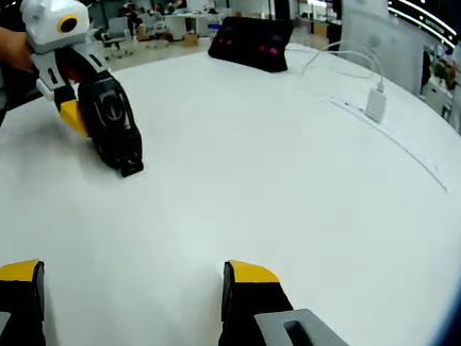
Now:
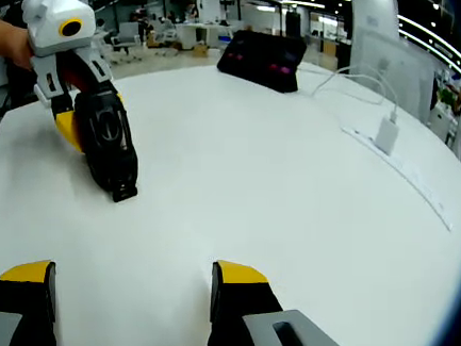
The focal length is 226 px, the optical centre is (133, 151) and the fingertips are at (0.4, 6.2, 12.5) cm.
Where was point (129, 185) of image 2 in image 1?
[135, 161]
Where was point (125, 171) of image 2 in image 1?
[130, 149]
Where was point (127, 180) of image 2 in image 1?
[133, 156]
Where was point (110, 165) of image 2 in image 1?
[116, 144]
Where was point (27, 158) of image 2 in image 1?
[33, 151]
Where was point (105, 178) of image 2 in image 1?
[113, 158]
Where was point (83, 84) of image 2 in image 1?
[81, 78]
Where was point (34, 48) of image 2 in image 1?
[35, 46]
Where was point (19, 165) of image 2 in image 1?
[27, 158]
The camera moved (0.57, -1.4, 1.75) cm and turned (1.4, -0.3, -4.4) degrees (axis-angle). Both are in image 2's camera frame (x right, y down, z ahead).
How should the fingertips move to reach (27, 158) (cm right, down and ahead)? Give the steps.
Same point in image 1: (33, 151)
Lens distortion: small
Without the rotation = (33, 151) rotated by (-1.4, 0.3, 4.4) degrees = (35, 149)
Shift in y = 149 - 158 = -9 px, too small to triangulate
Estimated depth ≈ 30.1 cm
Right of the camera ≈ -15.3 cm
Down from the camera ≈ 0.9 cm
From the fingertips = (right, down, depth) - fingertips = (-15.3, 0.9, 30.1) - (0.4, 6.2, 12.5) = (-15.7, -5.3, 17.6) cm
Is that point where the fingertips would close? no
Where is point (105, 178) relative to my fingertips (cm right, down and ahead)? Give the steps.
Same point in image 1: (113, 158)
Lens distortion: small
Without the rotation = (113, 158) rotated by (-1.4, 0.3, 4.4) degrees = (113, 162)
Shift in y = 162 - 178 = -16 px
Pixels from centre = 162 - 151 = 11 px
Depth = (focal length · move down - pixels from centre · move ahead) / shift = (226 · (-1.4) - 11 · 1.75) / (-16) = (-316.4 - 19.25) / (-16) = -335.65 / (-16) = 21.0 cm
Right of the camera = (x - centre x) · depth / focal length = (105 - 133) · 21.0 / 226 = -2.6 cm
Down from the camera = (y - centre y) · depth / focal length = (178 - 151) · 21.0 / 226 = 2.5 cm
From the fingertips = (right, down, depth) - fingertips = (-2.6, 2.5, 21.0) - (0.4, 6.2, 12.5) = (-3.0, -3.7, 8.5) cm
Is that point where the fingertips would close? no
